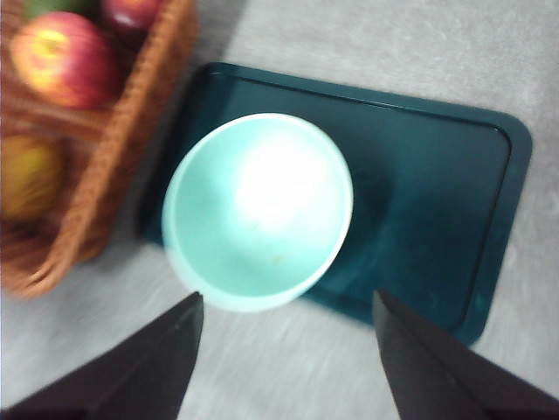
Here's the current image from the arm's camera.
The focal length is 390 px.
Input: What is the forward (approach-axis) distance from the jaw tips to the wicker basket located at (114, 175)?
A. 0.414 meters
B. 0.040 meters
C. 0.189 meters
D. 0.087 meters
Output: C. 0.189 meters
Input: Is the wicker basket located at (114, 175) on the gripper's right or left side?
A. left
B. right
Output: A. left
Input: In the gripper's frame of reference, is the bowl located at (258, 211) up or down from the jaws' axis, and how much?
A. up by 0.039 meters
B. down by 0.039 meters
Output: B. down by 0.039 meters
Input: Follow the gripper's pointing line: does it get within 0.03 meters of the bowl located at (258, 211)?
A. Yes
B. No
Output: B. No
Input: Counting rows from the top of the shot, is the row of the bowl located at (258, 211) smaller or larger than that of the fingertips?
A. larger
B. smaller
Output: B. smaller
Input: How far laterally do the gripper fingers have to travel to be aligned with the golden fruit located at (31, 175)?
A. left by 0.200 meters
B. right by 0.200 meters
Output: A. left by 0.200 meters
